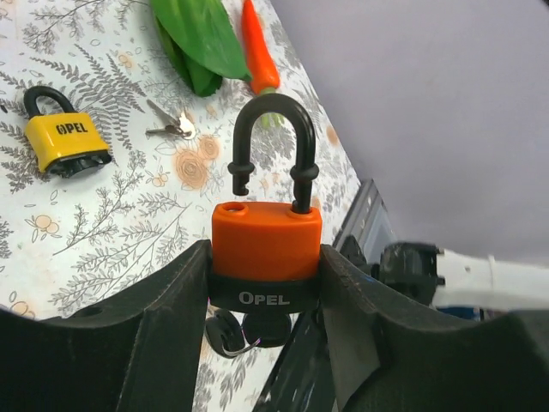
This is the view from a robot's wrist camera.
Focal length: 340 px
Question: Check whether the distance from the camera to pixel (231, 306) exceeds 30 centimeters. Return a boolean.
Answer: false

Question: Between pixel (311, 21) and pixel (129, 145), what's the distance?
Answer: Around 45.4 centimeters, point to point.

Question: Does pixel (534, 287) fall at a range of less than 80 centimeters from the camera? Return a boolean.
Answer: true

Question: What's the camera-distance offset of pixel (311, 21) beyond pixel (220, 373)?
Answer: 27.2 centimeters.

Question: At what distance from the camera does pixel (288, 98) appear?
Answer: About 11.6 centimeters from the camera.

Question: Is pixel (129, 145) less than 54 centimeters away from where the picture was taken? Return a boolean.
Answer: true

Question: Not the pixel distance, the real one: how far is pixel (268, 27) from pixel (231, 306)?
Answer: Straight line: 54.5 centimeters.

